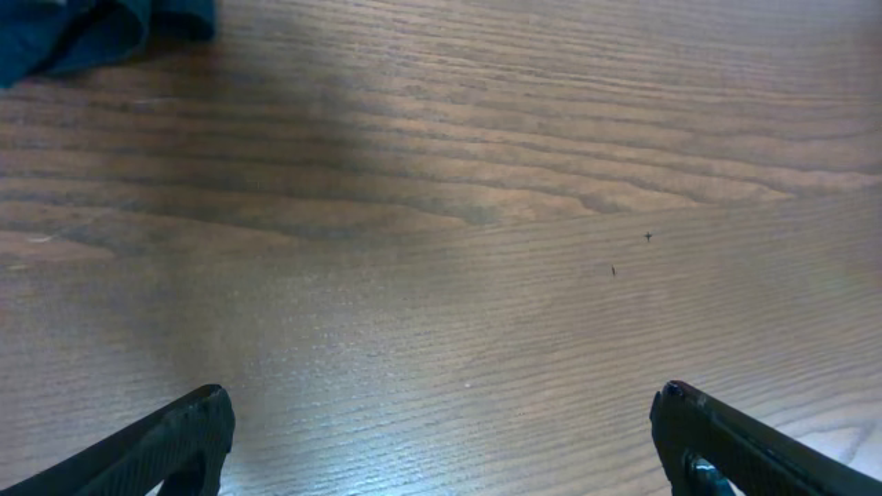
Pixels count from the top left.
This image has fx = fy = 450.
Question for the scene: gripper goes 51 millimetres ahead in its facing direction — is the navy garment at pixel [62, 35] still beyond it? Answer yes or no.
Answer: Yes
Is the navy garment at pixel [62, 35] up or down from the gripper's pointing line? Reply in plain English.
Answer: In the end effector's frame, pointing straight at the navy garment at pixel [62, 35] requires the gripper to move up.
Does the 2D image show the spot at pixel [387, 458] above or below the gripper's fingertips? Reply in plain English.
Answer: In the 2D image, the spot at pixel [387, 458] is below the gripper's fingertips.
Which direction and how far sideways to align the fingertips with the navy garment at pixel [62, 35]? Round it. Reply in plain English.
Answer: The sideways correction needed to align the end effector with the navy garment at pixel [62, 35] is 13 centimetres to the left.
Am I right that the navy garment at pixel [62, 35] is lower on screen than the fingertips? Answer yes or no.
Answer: No.
